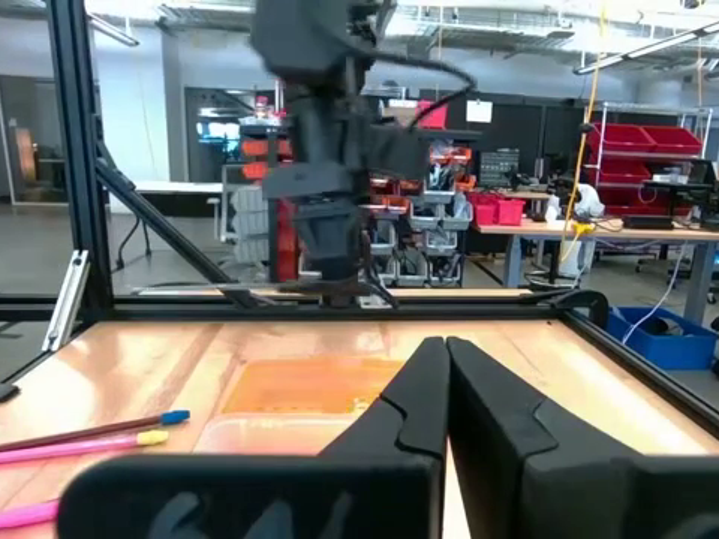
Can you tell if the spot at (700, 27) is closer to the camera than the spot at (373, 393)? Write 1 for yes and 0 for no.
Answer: 0
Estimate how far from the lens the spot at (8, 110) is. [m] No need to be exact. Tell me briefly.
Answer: About 4.7 m.
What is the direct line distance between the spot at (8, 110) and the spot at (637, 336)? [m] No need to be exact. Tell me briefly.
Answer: About 5.5 m apart.
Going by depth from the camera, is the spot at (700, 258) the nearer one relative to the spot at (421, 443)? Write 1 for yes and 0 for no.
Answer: 0
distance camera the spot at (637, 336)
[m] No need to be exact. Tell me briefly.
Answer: 2.4 m, roughly.
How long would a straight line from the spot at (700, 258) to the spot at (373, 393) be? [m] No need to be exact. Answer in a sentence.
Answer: My estimate is 2.9 m.
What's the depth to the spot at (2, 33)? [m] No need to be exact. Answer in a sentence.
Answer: The depth is 4.6 m.
